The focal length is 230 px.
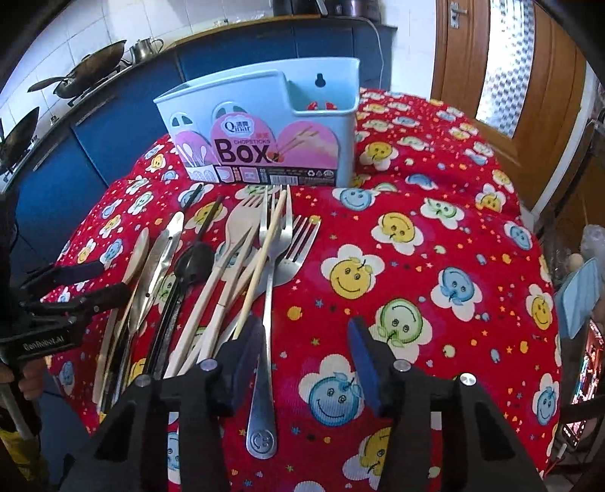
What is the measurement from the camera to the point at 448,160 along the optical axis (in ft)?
0.666

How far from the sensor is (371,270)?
143 mm

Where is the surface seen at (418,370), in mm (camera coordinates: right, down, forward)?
(42, 39, 71)

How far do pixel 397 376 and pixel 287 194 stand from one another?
0.456 ft

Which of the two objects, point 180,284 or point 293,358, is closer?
point 293,358

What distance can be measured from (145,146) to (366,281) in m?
0.777

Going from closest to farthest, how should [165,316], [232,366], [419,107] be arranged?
[232,366], [165,316], [419,107]

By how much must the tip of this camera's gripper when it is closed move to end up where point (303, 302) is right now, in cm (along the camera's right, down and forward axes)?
(-0.1, -1.3, 0.8)

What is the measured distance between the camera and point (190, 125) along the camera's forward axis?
0.555 feet

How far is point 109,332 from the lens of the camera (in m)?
0.136

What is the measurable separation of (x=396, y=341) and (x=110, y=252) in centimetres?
28.2

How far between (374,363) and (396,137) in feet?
0.836

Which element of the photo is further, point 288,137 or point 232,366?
point 288,137

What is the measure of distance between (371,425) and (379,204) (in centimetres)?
15.3

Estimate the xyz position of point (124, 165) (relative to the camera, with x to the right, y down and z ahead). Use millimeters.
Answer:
(-572, -310, 527)

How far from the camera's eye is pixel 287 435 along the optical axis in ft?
0.315

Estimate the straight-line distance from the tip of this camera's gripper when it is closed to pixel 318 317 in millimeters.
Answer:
9

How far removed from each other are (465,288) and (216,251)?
0.180 metres

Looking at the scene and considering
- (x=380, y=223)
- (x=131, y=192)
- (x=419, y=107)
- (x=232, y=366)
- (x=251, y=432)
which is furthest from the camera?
(x=419, y=107)

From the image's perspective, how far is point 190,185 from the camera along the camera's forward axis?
22.5 cm

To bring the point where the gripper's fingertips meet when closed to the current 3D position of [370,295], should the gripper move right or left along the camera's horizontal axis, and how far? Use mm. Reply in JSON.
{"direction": "right", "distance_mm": 39}

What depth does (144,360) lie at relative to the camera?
0.412ft

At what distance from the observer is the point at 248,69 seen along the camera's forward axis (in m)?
0.161

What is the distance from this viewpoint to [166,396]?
2.39 inches

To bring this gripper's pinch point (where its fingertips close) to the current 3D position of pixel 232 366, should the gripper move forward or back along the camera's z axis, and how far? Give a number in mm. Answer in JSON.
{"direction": "back", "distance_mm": 52}

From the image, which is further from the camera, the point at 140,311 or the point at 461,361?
the point at 140,311

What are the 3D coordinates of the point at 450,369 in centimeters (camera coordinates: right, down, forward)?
(8.3, 6.0, 10.2)
